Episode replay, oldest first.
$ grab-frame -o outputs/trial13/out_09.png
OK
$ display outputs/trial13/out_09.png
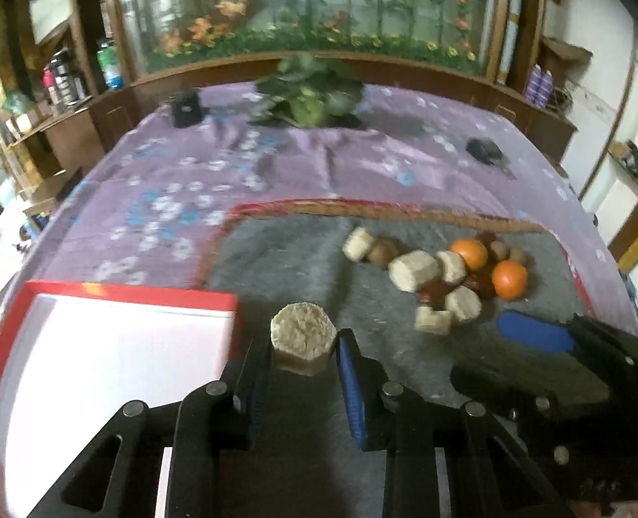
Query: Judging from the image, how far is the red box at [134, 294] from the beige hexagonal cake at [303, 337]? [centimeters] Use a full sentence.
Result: The distance separating the red box at [134, 294] and the beige hexagonal cake at [303, 337] is roughly 14.5 centimeters.
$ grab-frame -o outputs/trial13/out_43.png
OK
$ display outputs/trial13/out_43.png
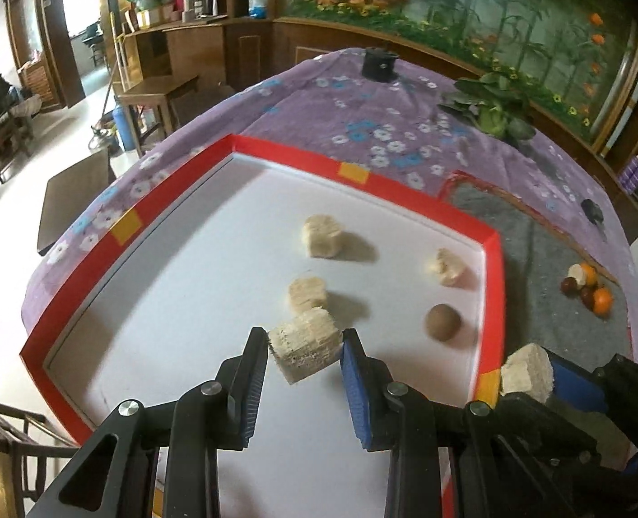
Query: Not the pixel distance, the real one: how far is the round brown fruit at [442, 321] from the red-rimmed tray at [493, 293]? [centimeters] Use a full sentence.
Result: The direct distance between the round brown fruit at [442, 321] and the red-rimmed tray at [493, 293] works out to 6.0 centimeters.
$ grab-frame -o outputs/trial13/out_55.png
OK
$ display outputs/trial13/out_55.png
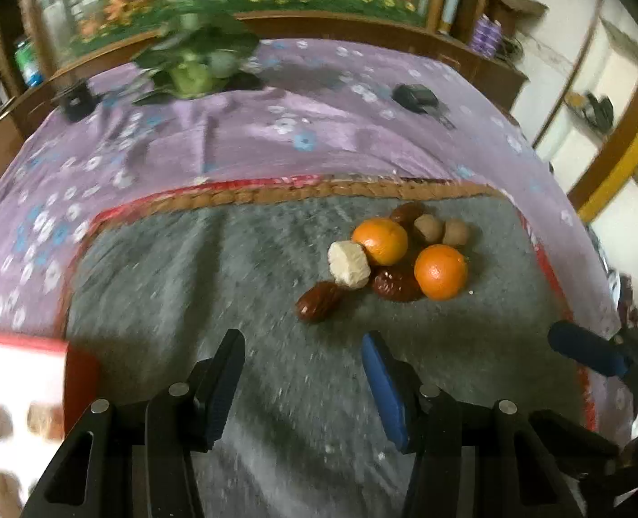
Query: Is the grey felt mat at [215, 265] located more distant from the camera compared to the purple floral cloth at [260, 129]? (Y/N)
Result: N
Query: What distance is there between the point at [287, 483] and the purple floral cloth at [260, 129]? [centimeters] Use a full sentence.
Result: Measured point to point, the point at [287, 483] and the purple floral cloth at [260, 129] are 27.4 centimeters apart.
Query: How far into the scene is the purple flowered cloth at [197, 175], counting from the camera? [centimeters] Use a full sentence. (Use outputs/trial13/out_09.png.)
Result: The distance between the lens and the purple flowered cloth at [197, 175] is 30.8 centimeters.
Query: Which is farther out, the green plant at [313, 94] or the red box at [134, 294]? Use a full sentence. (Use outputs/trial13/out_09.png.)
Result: Comparing the red box at [134, 294] and the green plant at [313, 94], the more distant object is the green plant.
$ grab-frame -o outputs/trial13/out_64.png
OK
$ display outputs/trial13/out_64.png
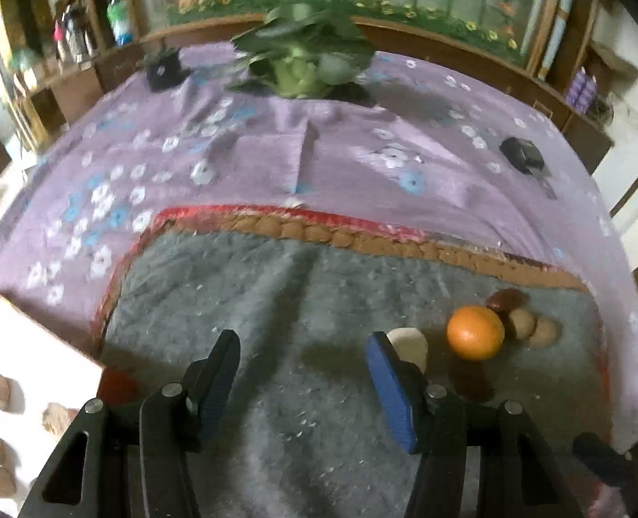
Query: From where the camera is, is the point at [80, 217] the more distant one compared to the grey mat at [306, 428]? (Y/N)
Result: Y
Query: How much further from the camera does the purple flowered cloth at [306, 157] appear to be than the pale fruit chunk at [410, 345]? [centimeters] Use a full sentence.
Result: Depth-wise, the purple flowered cloth at [306, 157] exceeds the pale fruit chunk at [410, 345] by 9.3 centimeters.
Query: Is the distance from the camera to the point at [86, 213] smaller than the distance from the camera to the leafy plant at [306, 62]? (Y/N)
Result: Y
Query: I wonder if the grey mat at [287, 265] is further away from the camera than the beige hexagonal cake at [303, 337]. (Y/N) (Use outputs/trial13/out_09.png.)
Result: Y
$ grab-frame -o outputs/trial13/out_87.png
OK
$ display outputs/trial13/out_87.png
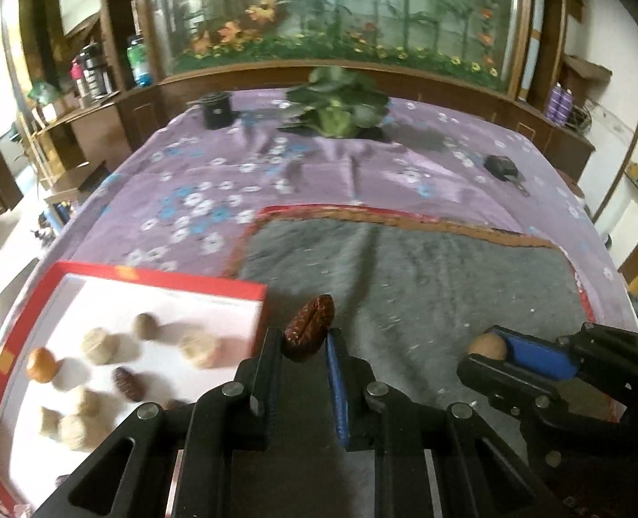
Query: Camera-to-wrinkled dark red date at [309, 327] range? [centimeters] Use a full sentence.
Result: Relative to the camera, the wrinkled dark red date at [309, 327] sits at a depth of 11.2 centimeters.
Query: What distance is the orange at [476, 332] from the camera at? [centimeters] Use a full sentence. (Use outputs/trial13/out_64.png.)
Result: The distance from the camera to the orange at [476, 332] is 12.1 centimeters.
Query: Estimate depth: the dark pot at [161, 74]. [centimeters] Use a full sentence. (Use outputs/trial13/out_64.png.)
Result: The distance between the lens and the dark pot at [161, 74] is 29.2 centimeters.
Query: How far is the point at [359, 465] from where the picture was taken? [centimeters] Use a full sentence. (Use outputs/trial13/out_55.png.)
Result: The camera sees the point at [359, 465] at a depth of 11.2 centimeters.
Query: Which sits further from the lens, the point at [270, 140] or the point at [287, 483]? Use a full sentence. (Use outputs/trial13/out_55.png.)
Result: In terms of distance to the camera, between the point at [287, 483] and the point at [270, 140] the larger belongs to the point at [270, 140].
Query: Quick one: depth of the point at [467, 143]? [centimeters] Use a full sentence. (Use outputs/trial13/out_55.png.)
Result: The camera is separated from the point at [467, 143] by 28.7 centimeters.
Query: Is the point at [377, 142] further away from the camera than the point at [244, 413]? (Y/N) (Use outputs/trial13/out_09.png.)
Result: Y
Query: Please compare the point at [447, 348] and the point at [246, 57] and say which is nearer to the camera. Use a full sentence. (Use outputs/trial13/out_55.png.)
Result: When the point at [447, 348] and the point at [246, 57] are compared by distance to the camera, the closer is the point at [447, 348].
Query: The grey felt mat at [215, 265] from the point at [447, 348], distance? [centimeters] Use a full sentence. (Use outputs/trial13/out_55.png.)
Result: Going straight from the grey felt mat at [215, 265] to the point at [447, 348] covers 15.1 centimeters.
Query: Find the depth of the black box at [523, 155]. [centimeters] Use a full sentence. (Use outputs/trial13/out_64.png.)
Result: The black box at [523, 155] sits 24.0 centimeters from the camera.
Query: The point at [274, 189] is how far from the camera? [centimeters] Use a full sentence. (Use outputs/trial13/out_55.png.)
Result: The point at [274, 189] has a depth from the camera of 19.2 centimeters.
